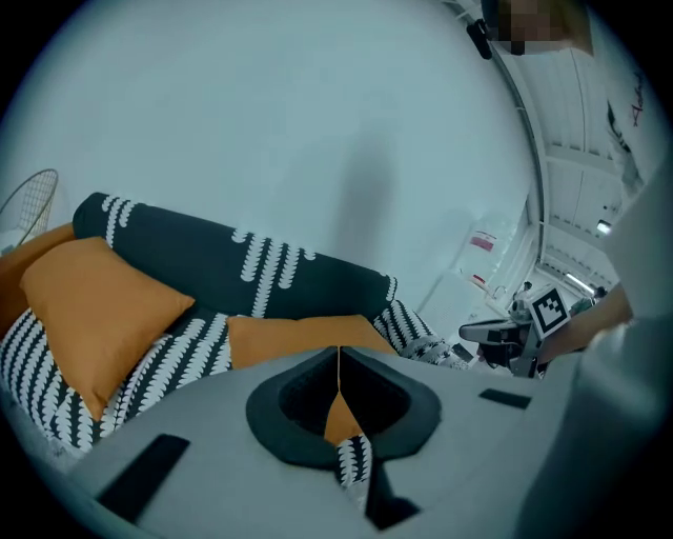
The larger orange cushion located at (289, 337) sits 409 mm from the camera.
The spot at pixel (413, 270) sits 901 mm from the camera.
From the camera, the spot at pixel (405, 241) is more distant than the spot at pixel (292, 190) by 267 mm.
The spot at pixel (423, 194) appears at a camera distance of 709 mm.
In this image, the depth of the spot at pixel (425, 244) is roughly 851 mm.
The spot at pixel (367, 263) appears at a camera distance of 768 mm.
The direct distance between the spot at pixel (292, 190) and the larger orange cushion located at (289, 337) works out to 487 mm.
